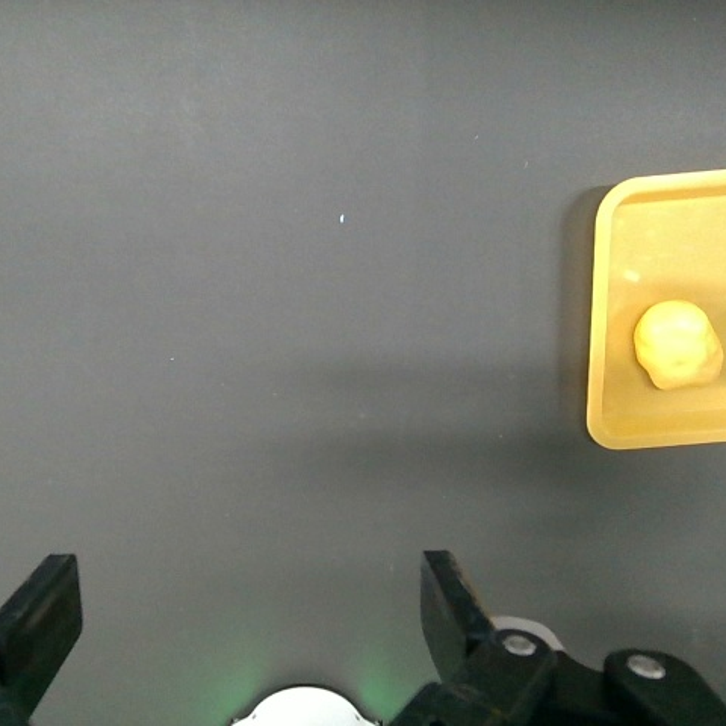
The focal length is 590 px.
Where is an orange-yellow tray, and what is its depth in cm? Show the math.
Location: (679, 235)
Endpoints: (677, 174), (677, 443)
Size in pixels = 443 - 174 = 269 px
Physical size ≈ 26.6 cm
Depth = focal length · physical size / size in pixels = 590 · 26.6 / 269 = 58.3 cm
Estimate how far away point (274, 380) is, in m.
0.609
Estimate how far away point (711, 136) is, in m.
0.539
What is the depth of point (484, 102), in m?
0.534
